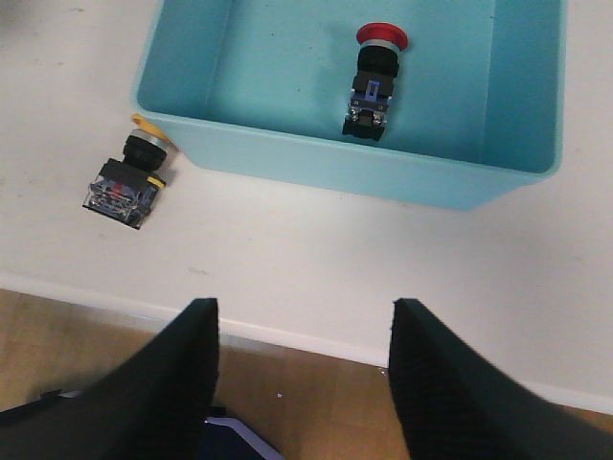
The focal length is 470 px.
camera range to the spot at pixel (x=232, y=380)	102.6 centimeters
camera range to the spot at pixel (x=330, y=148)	26.8 centimeters
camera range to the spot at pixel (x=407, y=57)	39.0 centimeters
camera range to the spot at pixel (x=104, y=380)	7.5 centimeters
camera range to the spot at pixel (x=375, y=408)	101.0 centimeters
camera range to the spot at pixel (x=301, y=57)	38.6 centimeters
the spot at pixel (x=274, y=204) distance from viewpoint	36.0 centimeters
